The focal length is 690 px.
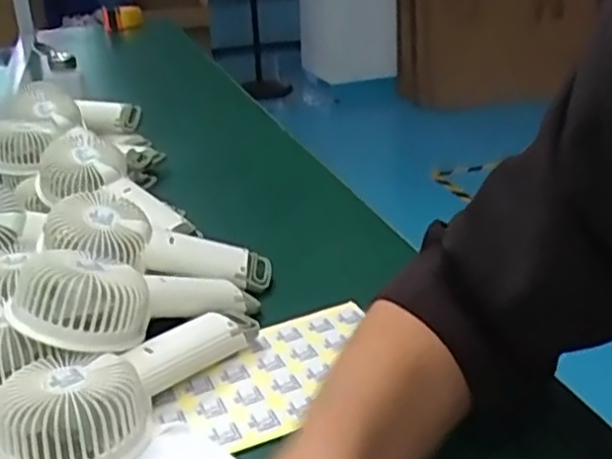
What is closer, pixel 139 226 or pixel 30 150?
pixel 139 226

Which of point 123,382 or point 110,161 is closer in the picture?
point 123,382

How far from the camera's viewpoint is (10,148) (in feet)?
2.342

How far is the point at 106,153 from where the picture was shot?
67.3 cm

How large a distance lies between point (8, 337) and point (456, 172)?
223.8 centimetres

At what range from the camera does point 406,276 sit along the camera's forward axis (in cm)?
39.4

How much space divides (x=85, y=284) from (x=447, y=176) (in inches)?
87.52

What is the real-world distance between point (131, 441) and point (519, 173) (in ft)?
0.854

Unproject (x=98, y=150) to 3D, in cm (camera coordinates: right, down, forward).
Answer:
(-20.1, -7.6, 66.2)

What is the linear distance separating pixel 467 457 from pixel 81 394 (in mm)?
215

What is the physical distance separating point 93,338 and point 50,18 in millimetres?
2378

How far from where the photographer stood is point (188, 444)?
0.404m

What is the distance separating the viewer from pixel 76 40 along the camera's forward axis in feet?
5.720

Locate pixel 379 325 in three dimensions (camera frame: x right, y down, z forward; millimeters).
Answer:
(38, 51, 361)

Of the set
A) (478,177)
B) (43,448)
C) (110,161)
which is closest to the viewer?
(43,448)

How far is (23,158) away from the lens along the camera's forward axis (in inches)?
28.79

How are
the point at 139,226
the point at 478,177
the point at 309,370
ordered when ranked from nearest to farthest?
1. the point at 309,370
2. the point at 139,226
3. the point at 478,177

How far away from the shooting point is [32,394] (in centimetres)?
38.6

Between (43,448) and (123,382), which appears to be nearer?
(43,448)

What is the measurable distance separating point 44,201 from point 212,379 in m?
0.305

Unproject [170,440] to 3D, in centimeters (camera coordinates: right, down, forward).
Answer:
(-8.1, 12.6, 40.7)

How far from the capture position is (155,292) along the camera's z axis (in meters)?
0.488

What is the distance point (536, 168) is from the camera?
0.334 m
